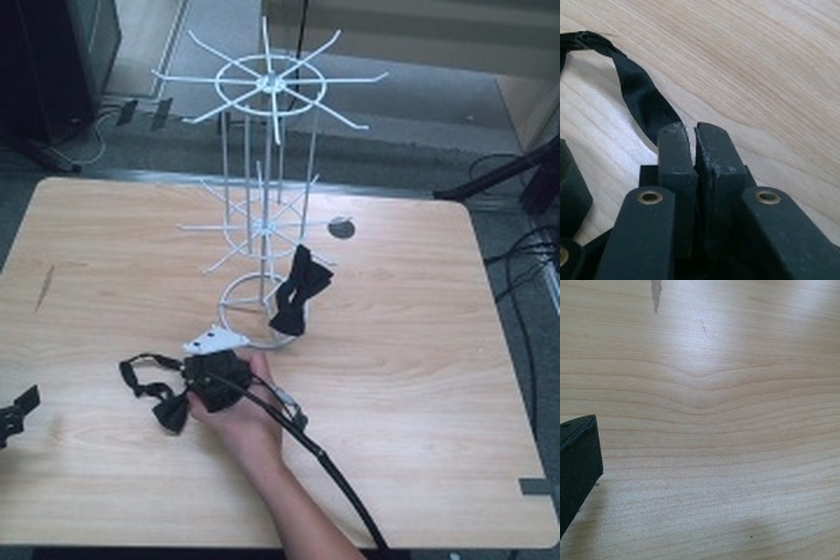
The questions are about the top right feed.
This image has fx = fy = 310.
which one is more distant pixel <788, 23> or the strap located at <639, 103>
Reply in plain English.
Of pixel <788, 23> and the strap located at <639, 103>, the one with the larger depth is pixel <788, 23>.

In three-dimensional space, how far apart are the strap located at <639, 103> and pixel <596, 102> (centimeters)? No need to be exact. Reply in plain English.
The estimated distance from pixel <596, 102> to the strap located at <639, 103> is 3 cm.

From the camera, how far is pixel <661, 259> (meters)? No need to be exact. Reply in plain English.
Pixel <661, 259> appears at a camera distance of 0.05 m.

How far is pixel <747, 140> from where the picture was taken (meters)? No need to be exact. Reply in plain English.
The z-distance from the camera to pixel <747, 140> is 0.12 m.

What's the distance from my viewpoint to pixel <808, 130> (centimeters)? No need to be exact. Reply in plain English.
Pixel <808, 130> appears at a camera distance of 12 cm.

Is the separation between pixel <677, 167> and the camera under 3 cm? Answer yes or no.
no

